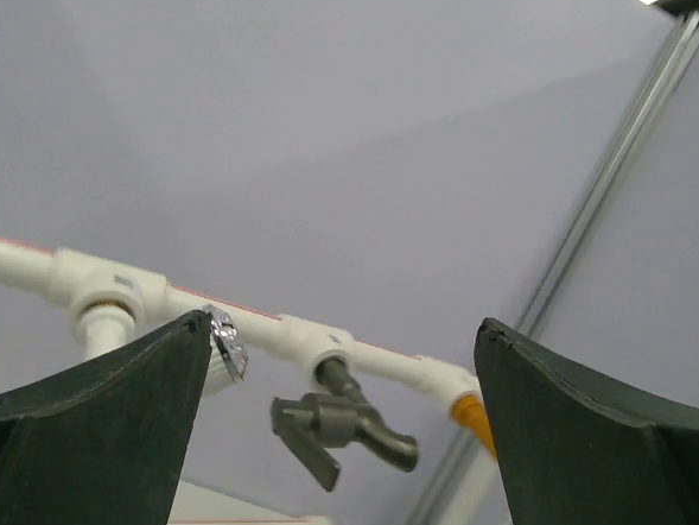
Query: Compute the depth of point (78, 466) in camera coordinates.
Result: 79mm
Query: Work out how far point (124, 50) is from the camera's viewpoint.
Result: 583mm
Query: Give me the depth of point (374, 37).
Result: 605mm
Query: Verify: point (68, 164) has smaller depth from the camera than point (598, 512).
Result: no
Query: How far does the camera sit from point (157, 396)?
Result: 109mm
